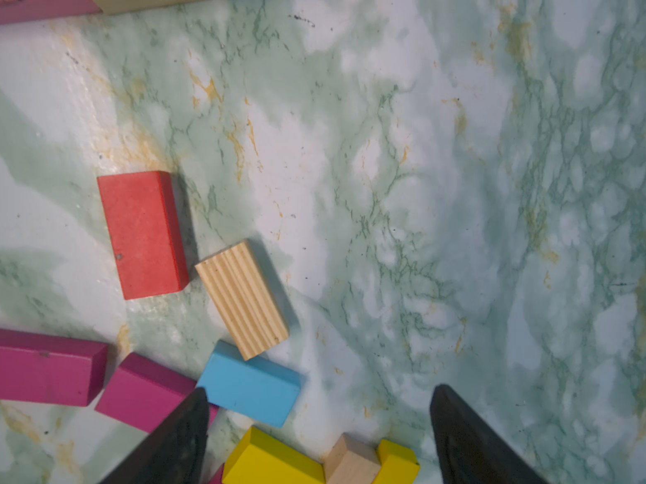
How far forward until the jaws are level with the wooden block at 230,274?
6.7 cm
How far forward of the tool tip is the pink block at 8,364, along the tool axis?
3.6 cm
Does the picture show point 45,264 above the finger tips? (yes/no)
Yes
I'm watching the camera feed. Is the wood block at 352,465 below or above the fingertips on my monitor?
Below
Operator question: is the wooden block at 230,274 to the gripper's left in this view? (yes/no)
Yes
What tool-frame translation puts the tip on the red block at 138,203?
8.9 cm to the left / 4.3 cm up / 7.0 cm forward
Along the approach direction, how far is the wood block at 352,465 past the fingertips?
4.3 cm
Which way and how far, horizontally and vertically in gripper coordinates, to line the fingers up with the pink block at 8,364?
15.5 cm to the left / 2.5 cm down
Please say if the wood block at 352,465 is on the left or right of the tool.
Right
